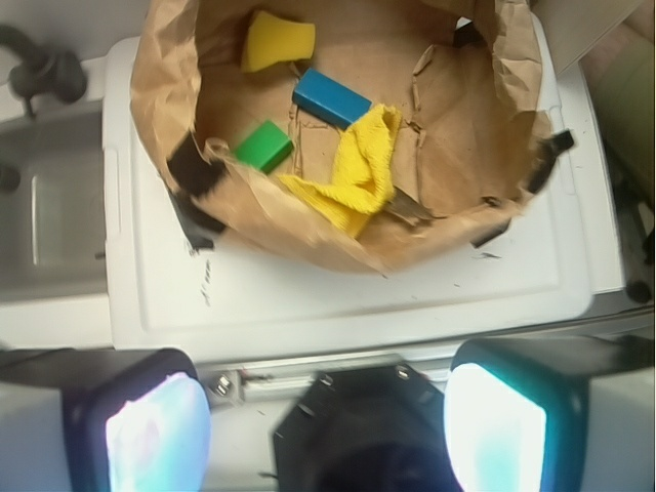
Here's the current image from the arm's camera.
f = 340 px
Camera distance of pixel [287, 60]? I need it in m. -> 0.273m.
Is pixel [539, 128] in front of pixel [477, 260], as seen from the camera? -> Yes.
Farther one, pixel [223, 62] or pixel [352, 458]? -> Pixel [223, 62].
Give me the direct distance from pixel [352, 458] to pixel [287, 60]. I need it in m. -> 0.292m.
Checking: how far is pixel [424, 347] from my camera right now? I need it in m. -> 0.275m.
